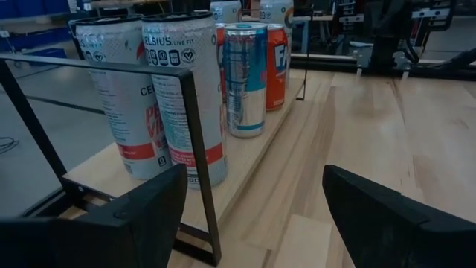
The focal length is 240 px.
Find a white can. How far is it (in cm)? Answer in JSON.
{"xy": [228, 12], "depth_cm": 41.6}
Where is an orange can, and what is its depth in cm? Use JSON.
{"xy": [278, 48], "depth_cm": 33.0}
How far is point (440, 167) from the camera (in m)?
0.319
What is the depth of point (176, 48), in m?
0.169
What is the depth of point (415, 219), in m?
0.062
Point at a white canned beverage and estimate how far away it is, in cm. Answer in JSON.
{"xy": [109, 36], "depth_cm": 17.8}
